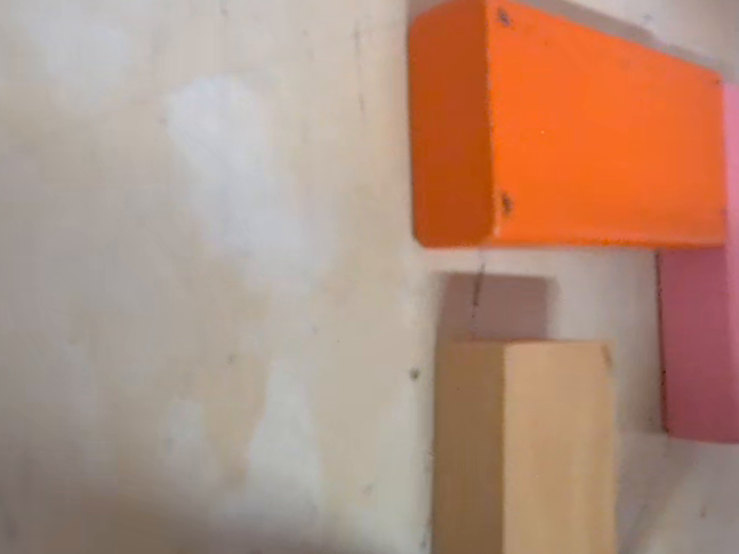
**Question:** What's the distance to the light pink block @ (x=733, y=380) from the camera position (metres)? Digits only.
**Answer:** 0.135

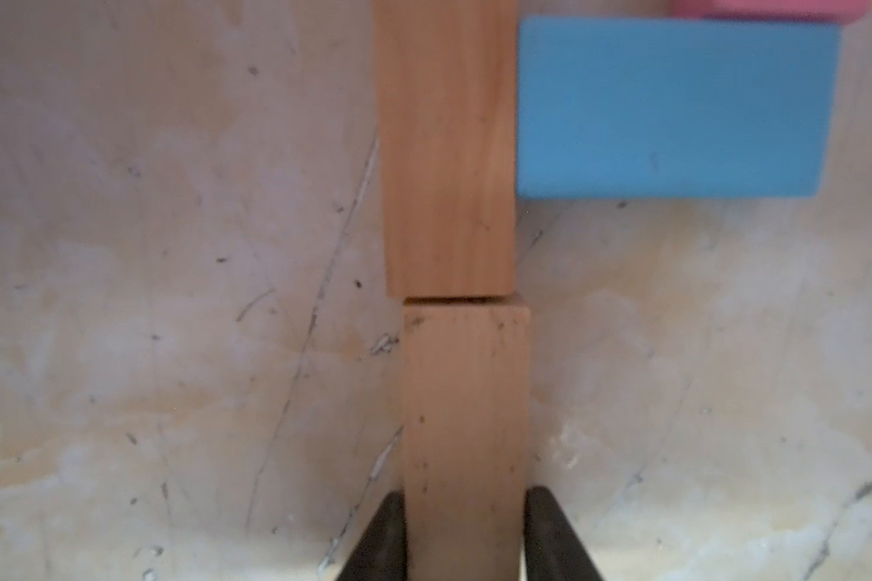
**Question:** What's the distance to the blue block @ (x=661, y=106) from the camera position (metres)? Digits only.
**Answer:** 0.070

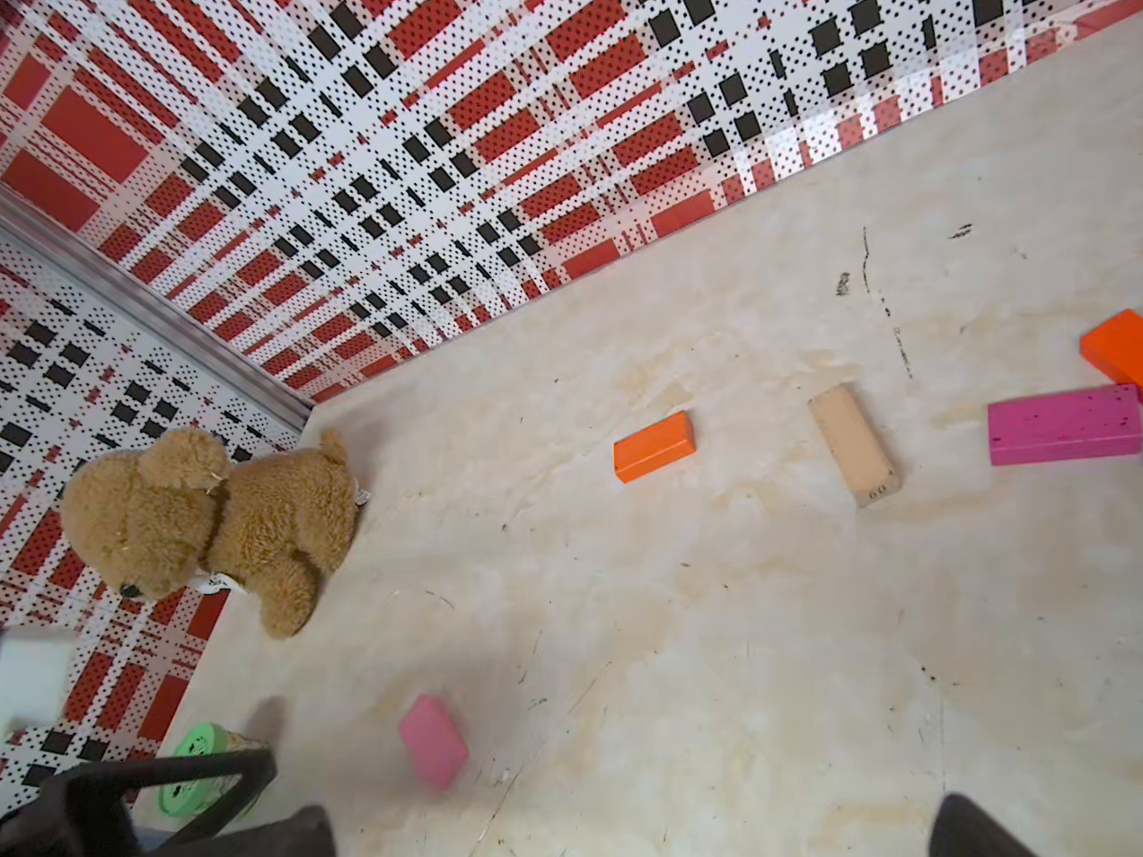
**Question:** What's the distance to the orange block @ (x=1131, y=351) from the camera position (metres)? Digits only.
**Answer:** 0.294

